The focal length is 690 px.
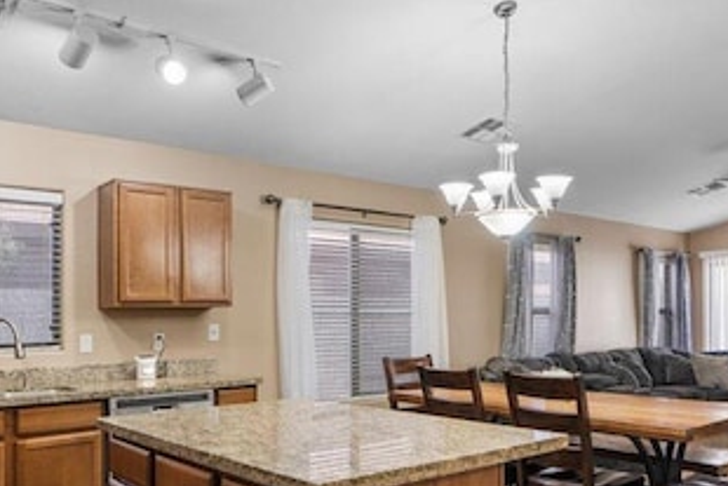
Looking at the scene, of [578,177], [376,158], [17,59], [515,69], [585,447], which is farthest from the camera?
[578,177]

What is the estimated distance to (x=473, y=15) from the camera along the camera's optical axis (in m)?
3.61

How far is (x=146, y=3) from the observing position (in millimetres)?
3194

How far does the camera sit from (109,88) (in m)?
3.91

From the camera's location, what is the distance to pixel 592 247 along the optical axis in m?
7.86

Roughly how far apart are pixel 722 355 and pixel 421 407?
5.61 meters

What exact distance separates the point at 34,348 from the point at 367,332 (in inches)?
98.7

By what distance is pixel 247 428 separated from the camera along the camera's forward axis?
7.34 feet

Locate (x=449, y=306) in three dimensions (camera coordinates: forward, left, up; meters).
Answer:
(6.25, -0.80, -0.60)

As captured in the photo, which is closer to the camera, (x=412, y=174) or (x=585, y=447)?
(x=585, y=447)

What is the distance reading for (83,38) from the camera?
3.13 metres

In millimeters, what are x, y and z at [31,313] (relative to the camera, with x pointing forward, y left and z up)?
(4089, 1905, -421)

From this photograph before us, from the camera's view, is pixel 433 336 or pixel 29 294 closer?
pixel 29 294

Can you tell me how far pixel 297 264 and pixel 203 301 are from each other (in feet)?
3.01

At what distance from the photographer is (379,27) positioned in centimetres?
363

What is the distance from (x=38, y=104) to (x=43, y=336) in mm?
1313

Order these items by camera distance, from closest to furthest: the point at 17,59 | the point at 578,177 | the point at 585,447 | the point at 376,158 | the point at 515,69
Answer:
the point at 585,447, the point at 17,59, the point at 515,69, the point at 376,158, the point at 578,177

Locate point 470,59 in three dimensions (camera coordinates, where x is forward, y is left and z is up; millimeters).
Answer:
(4099, -641, 1066)

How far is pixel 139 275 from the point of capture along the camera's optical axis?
409cm

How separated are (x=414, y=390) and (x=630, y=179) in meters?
3.71

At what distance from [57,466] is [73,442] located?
5.1 inches

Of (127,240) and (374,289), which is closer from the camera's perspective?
(127,240)

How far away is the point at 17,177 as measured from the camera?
13.4 ft
